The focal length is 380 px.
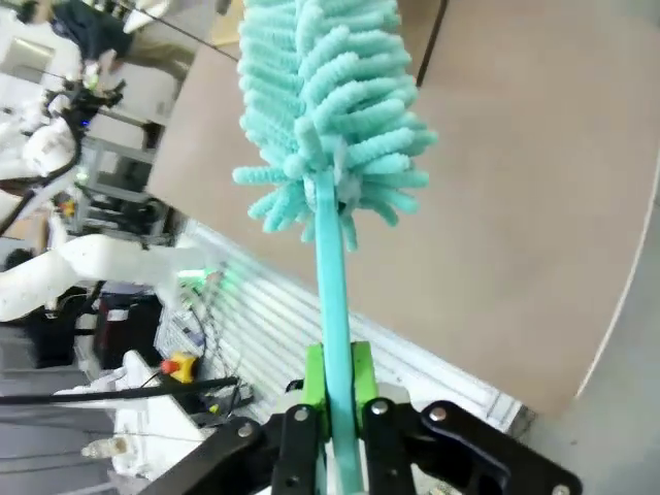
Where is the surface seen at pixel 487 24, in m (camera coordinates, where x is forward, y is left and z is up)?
(0.493, -0.272, 0.388)

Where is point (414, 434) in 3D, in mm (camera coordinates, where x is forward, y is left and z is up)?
(94, -25, -48)

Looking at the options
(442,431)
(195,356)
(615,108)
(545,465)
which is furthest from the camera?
(195,356)

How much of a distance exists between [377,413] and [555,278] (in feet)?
1.419

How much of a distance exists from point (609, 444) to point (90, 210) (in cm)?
294.4

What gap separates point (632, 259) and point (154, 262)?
0.963 meters

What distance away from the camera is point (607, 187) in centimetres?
37.7

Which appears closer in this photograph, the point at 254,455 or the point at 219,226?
the point at 254,455

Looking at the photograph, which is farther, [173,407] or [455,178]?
[173,407]

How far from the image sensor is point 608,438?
92.5cm

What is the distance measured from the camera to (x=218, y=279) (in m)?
0.993

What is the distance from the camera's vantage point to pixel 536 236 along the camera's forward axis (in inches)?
17.52

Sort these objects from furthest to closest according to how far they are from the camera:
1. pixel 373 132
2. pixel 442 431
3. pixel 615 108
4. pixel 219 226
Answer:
pixel 219 226, pixel 615 108, pixel 373 132, pixel 442 431

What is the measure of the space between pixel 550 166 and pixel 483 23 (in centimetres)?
27.9

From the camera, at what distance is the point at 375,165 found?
5.56 inches

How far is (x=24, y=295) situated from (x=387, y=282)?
0.770 metres

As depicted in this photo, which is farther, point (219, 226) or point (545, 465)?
point (219, 226)

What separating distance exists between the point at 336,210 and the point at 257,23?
0.330 feet

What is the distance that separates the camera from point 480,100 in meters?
0.507

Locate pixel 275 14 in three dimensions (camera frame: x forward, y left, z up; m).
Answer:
(0.147, 0.022, 0.112)

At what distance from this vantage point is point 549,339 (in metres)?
0.422

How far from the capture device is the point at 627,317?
961 millimetres

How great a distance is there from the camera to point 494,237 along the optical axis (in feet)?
1.598
